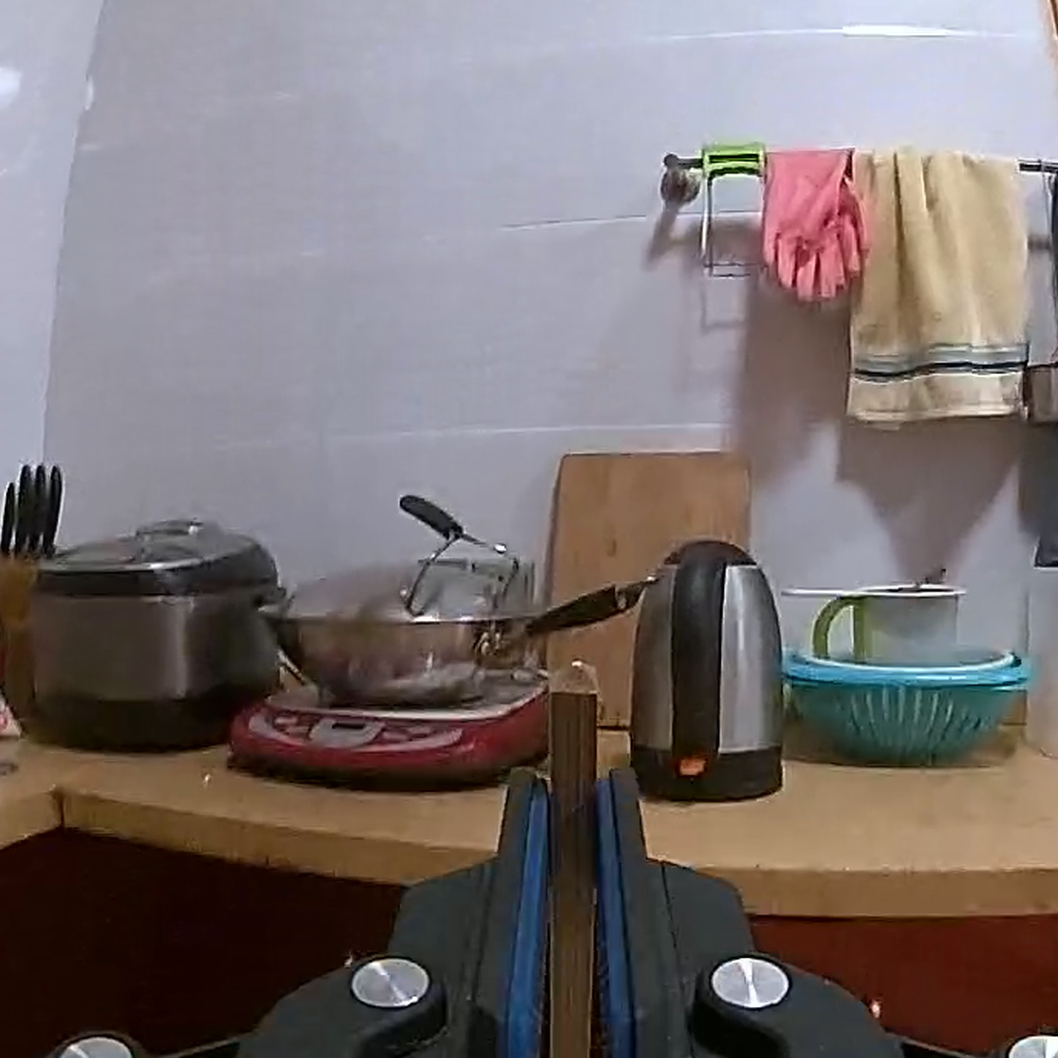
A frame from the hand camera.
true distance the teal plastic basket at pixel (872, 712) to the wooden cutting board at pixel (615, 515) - 44.9 cm.
